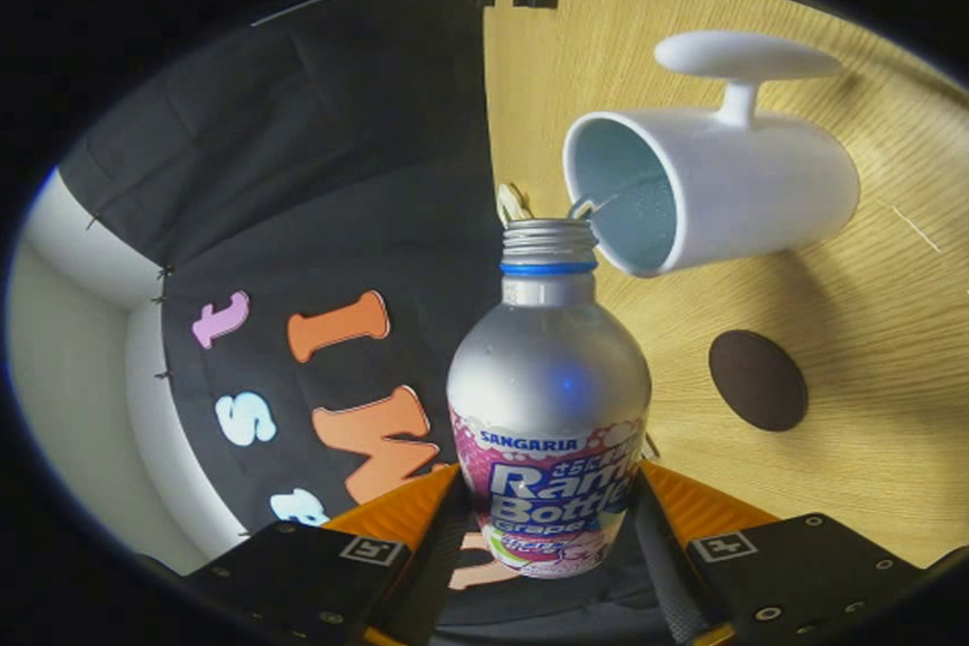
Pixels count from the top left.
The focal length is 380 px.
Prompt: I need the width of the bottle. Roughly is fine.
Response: 57 mm, roughly.

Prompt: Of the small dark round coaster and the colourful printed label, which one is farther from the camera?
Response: The small dark round coaster is the farther one.

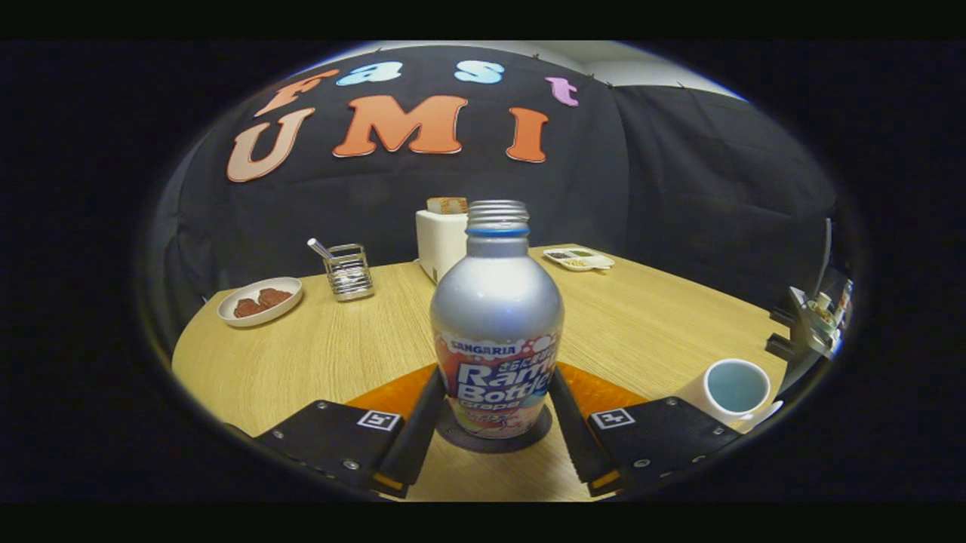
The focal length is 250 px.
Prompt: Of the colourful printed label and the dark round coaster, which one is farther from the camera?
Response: The dark round coaster is the farther one.

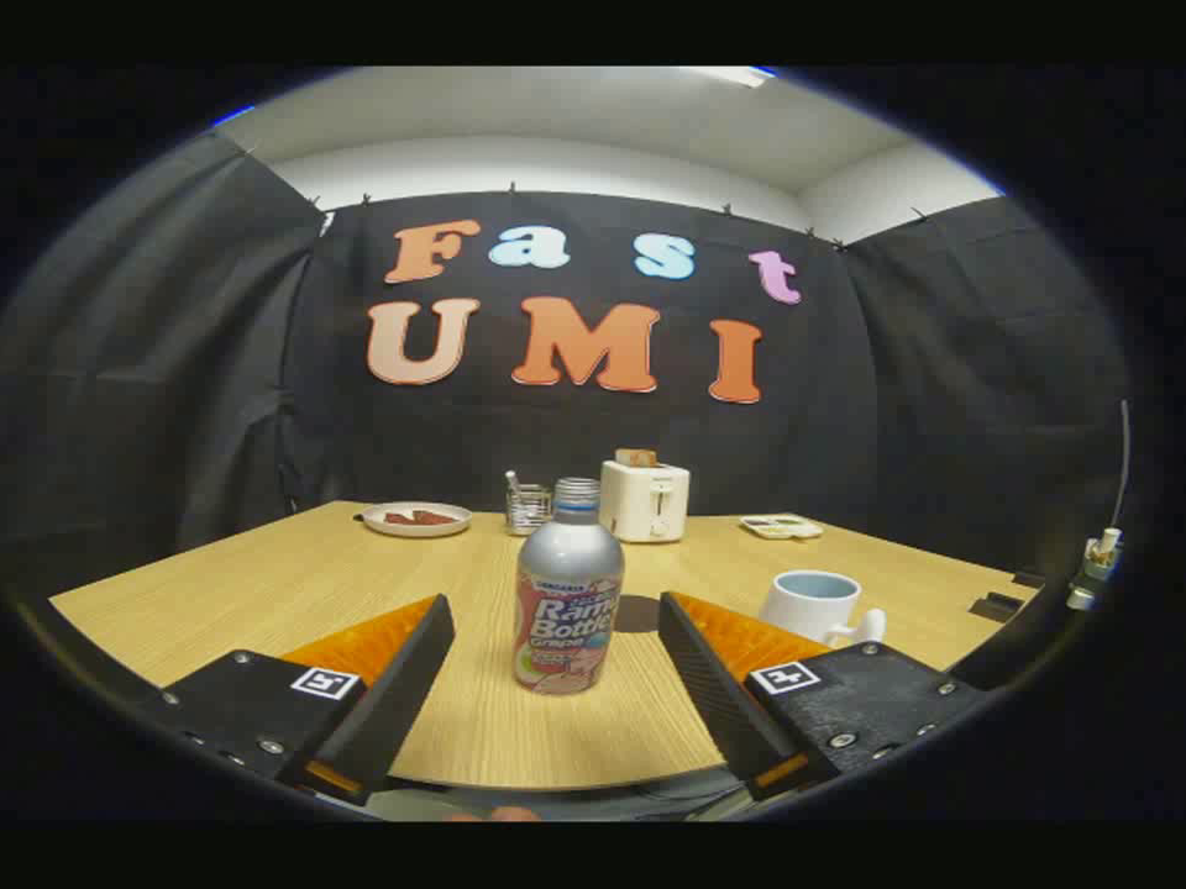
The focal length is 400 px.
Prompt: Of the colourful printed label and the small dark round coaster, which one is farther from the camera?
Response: The small dark round coaster is the farther one.

